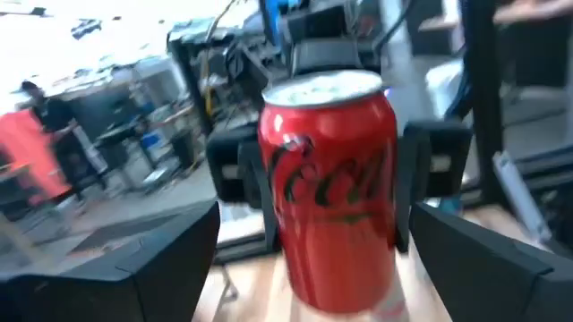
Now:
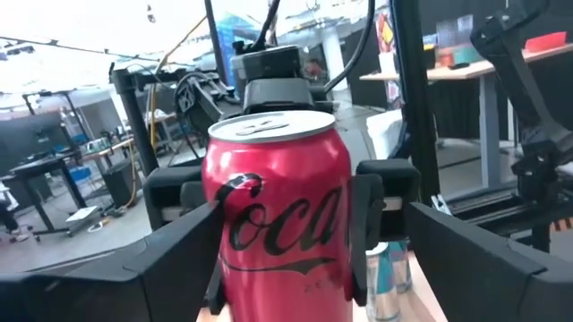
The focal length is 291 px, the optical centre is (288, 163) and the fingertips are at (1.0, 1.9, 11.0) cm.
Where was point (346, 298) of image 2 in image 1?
[388, 248]
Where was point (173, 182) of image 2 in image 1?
[230, 144]
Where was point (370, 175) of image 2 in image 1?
[417, 136]
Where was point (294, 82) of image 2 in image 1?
[339, 43]
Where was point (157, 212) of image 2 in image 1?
[218, 172]
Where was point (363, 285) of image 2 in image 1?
[404, 235]
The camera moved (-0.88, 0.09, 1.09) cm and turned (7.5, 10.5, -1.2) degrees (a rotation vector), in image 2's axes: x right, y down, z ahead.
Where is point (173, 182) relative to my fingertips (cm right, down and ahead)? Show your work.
Match in image 1: (230, 144)
Lens distortion: small
Corrected for the turn = (230, 144) rotated by (-7.5, -10.5, 1.2) degrees = (172, 180)
Shift in y = 180 − 182 = -2 px, too small to triangulate
Depth by eye ≈ 19.4 cm
Right of the camera = (x − centre x) × depth / focal length = (173 − 288) × 19.4 / 291 = -7.7 cm
Down from the camera = (y − centre y) × depth / focal length = (182 − 163) × 19.4 / 291 = 1.3 cm
Offset = (right, down, depth) − fingertips = (-7.7, 1.3, 19.4) − (1.0, 1.9, 11.0) = (-8.7, -0.6, 8.4) cm
Between the fingers? no
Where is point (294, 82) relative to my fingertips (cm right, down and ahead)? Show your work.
Match in image 1: (339, 43)
Lens distortion: small, but there's too little parallax to triangulate reliably
Depth by eye ≈ 21.0 cm
Right of the camera = (x − centre x) × depth / focal length = (294 − 288) × 21.0 / 291 = 0.4 cm
Down from the camera = (y − centre y) × depth / focal length = (82 − 163) × 21.0 / 291 = -5.8 cm
Offset = (right, down, depth) − fingertips = (0.4, -5.8, 21.0) − (1.0, 1.9, 11.0) = (-0.6, -7.7, 10.0) cm
Between the fingers? no
